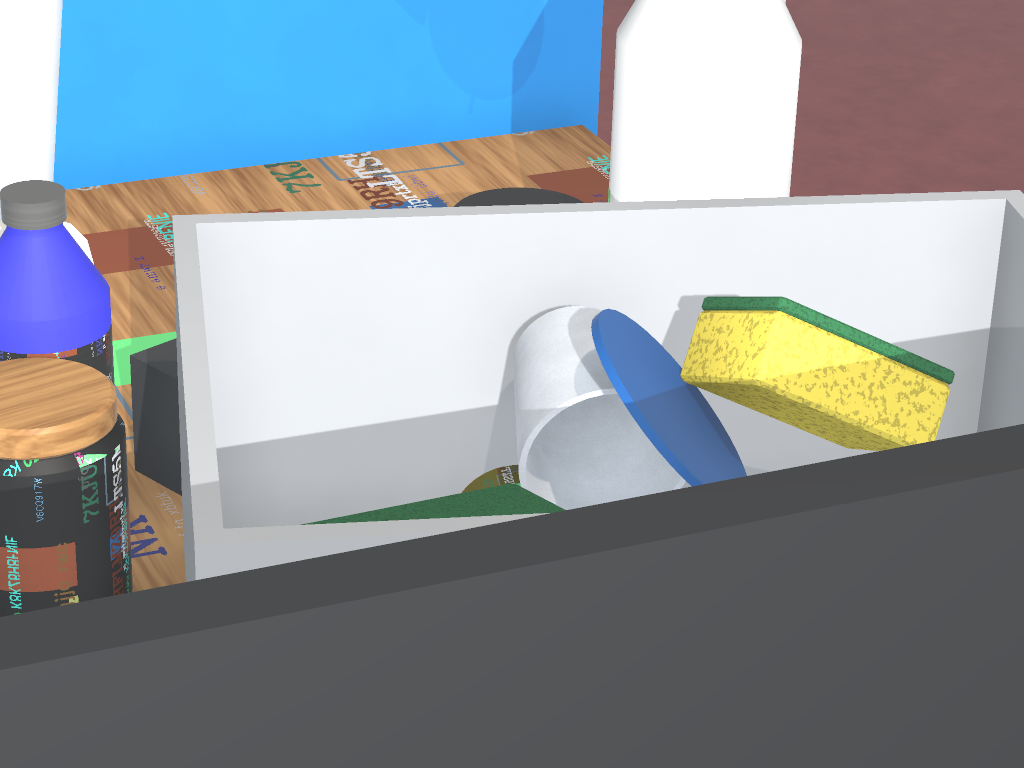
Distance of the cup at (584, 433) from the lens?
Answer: 44.8 inches
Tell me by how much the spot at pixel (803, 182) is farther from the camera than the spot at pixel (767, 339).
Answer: 92.5 inches
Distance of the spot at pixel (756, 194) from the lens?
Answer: 45.9 inches
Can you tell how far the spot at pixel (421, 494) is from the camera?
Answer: 46.7 inches
